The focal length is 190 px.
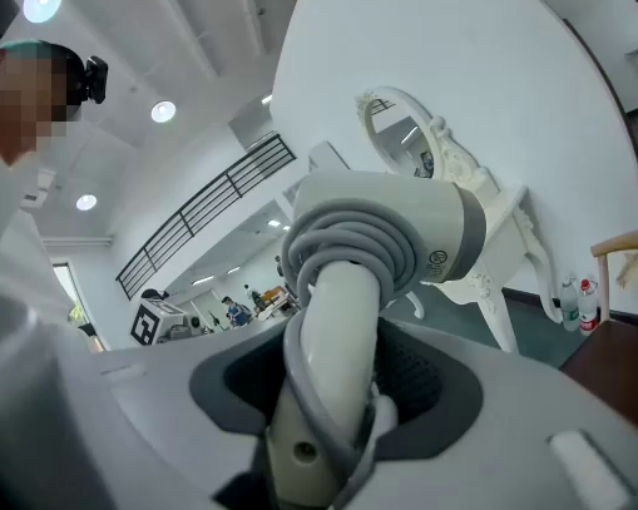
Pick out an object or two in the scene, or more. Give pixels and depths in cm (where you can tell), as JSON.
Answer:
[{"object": "hair dryer", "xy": [439, 228], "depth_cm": 10.6}, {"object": "grey cord", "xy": [342, 244]}]

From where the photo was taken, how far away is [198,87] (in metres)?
3.493

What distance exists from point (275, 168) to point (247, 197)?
3.088 feet

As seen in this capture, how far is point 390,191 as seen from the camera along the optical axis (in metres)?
0.109

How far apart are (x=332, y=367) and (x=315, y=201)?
0.092 meters

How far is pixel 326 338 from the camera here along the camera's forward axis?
0.277 ft

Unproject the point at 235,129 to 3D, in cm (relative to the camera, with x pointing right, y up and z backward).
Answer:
(-230.5, 322.9, -418.4)

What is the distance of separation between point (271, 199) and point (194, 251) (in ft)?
7.672

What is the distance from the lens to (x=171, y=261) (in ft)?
14.439

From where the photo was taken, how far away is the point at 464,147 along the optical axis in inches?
23.14

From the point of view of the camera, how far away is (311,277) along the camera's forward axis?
0.108 metres

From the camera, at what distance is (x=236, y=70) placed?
138.30 inches

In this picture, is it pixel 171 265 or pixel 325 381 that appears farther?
pixel 171 265

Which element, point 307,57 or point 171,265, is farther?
point 171,265

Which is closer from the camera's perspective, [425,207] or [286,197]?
[425,207]

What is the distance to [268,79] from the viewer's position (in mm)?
3739

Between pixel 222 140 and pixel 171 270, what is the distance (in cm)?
360.5

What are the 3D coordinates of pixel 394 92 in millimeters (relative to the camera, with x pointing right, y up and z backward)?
(349, 775, -663)
